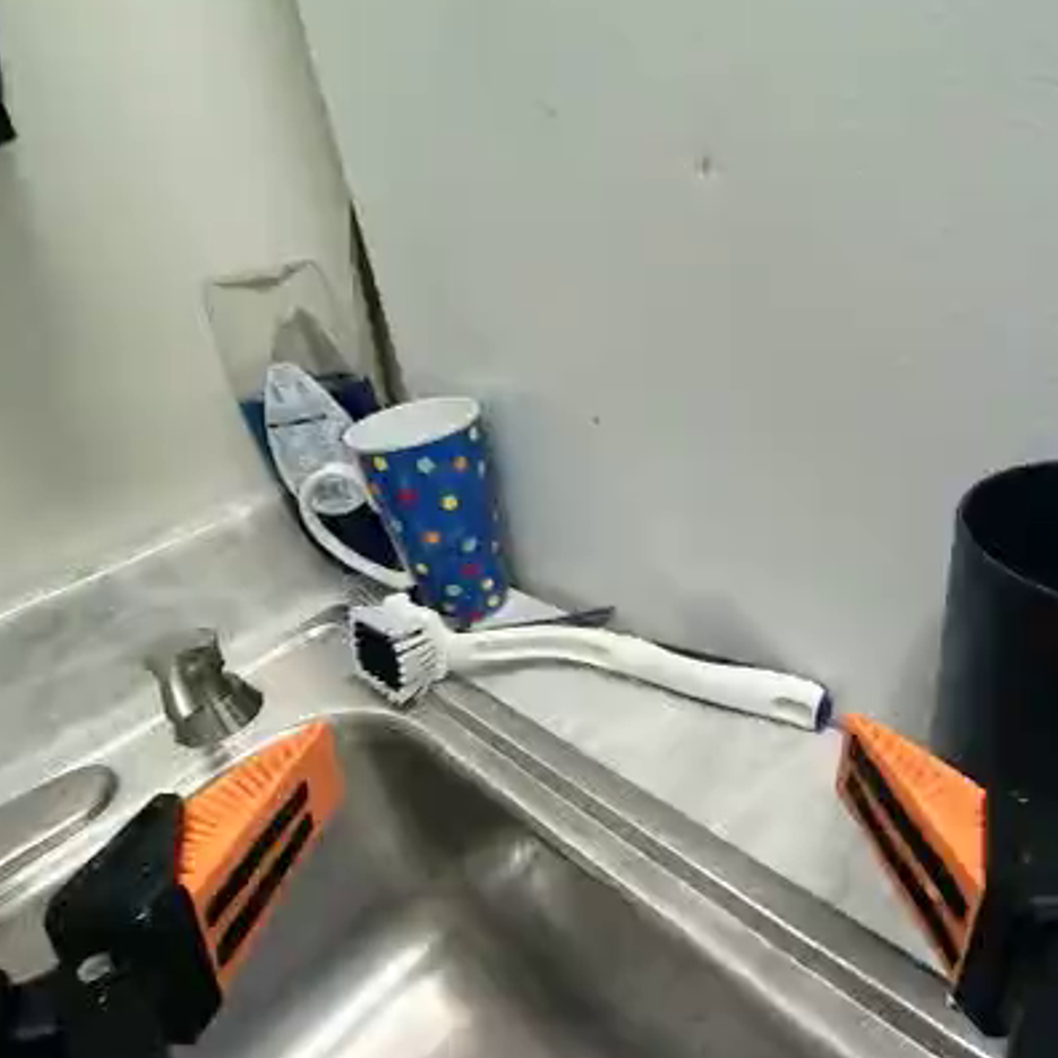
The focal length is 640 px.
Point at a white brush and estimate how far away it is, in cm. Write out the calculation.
Pixel: (407, 650)
Edge pixels: (354, 646), (775, 671)
Size in pixels = sqrt((775 - 354)**2 + (671 - 646)**2) = 422 px
True size ~ 25.2 cm
Distance = focal length * true size / size in pixels = 640 * 25.2 / 422 = 38.2 cm
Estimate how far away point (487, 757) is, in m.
0.353
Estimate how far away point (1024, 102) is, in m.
0.176
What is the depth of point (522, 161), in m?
0.307
